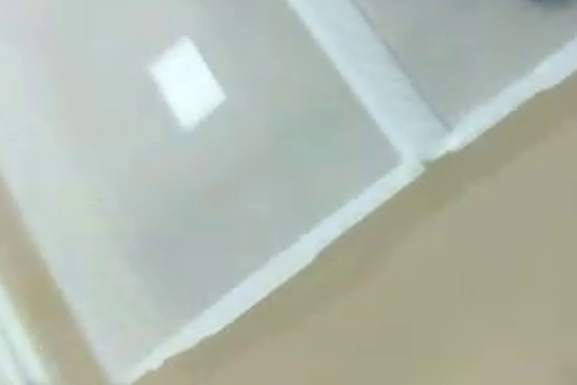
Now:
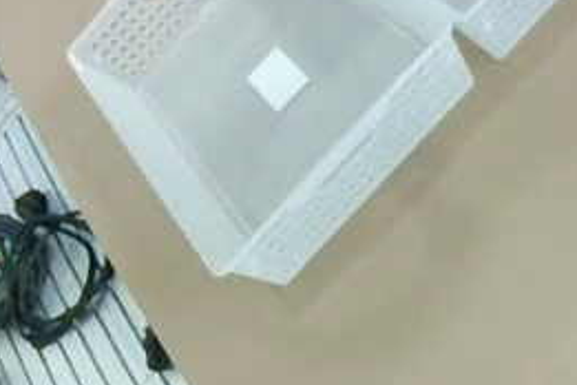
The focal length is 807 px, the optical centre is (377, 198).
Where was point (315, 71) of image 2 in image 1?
[235, 92]
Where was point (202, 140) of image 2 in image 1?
[96, 138]
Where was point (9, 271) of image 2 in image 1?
out of view
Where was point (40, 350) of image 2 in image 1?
out of view
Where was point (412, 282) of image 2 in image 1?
out of view
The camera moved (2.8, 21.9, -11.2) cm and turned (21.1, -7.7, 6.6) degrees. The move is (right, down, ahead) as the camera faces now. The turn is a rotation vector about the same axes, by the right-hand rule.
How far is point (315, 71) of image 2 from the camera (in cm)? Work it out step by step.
In image 1: (235, 92)
Lens distortion: small
Corrected for the turn = (235, 92) rotated by (-21.1, 7.7, -6.6) degrees = (350, 404)
Disparity in y = 404 - 71 = 333 px
Pixels from centre = 404 - 198 = 206 px
Depth = (focal length * move down - pixels from centre * move ahead) / disparity = (807 * 21.9 - 206 * (-11.2)) / 333 = (17673.3 - (-2307.2)) / 333 = 19980.5 / 333 = 60.0 cm
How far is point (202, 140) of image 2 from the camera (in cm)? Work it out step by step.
In image 1: (96, 138)
Lens distortion: too large to triangulate
Estimated depth: about 63.3 cm
